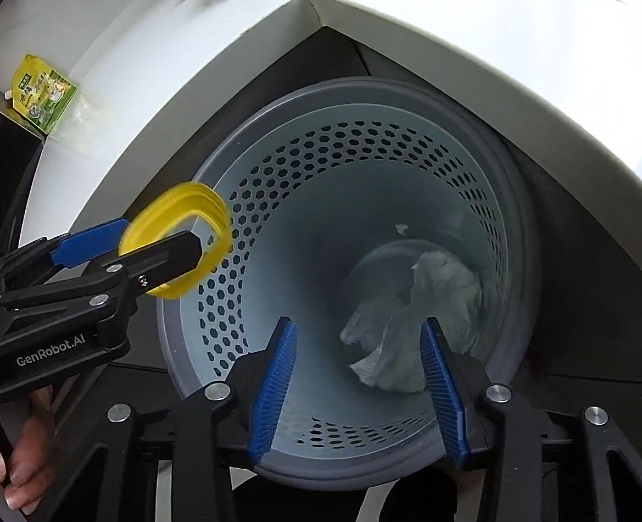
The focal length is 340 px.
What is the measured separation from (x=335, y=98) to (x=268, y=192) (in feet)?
0.379

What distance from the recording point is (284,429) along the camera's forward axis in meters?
0.219

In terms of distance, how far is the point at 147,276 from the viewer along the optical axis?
4.93 inches

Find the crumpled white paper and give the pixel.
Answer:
(422, 315)

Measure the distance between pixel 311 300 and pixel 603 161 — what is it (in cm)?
34.7

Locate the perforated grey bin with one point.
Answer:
[514, 217]

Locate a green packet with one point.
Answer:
(45, 93)

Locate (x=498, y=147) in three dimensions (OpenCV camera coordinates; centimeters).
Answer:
(8.8, -5.7, 14.6)

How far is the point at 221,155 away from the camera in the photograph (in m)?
0.257

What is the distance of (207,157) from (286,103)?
0.265 feet

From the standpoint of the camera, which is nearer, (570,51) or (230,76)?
(570,51)

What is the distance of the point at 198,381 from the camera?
226mm

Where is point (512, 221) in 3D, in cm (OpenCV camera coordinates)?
(9.0, -1.9, 14.1)

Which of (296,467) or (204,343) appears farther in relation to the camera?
(204,343)

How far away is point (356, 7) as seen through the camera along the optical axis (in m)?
0.145

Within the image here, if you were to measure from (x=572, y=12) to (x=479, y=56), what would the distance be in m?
0.059

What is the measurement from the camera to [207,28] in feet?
0.744

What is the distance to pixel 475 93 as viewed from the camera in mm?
116

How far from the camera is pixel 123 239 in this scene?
6.86 inches

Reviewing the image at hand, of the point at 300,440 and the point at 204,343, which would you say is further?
the point at 204,343
